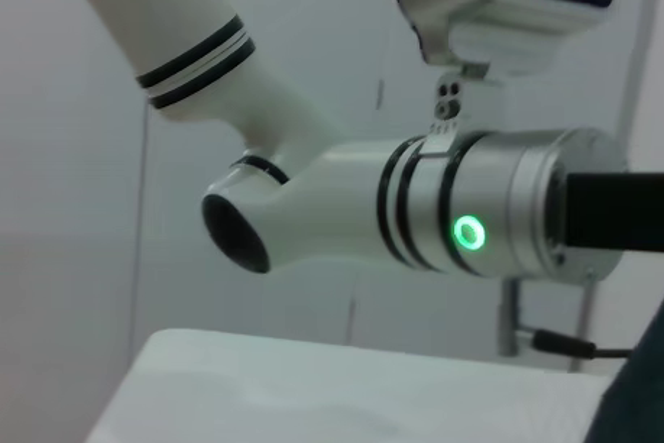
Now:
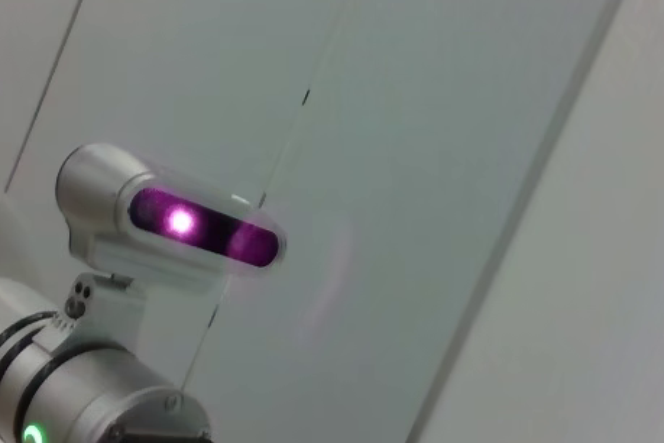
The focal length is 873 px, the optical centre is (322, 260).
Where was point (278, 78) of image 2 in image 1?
out of view
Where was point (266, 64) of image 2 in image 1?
out of view
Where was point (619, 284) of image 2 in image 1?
out of view
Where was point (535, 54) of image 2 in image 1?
out of view
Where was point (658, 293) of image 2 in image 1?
out of view
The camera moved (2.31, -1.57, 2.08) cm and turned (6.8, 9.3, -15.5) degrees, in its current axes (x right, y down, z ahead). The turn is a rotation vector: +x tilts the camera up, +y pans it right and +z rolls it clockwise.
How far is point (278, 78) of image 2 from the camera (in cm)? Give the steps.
In image 1: out of view, so can't triangulate
Depth by eye ≈ 96.2 cm
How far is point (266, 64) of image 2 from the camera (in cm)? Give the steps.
In image 1: out of view, so can't triangulate
Depth by eye ≈ 95.8 cm
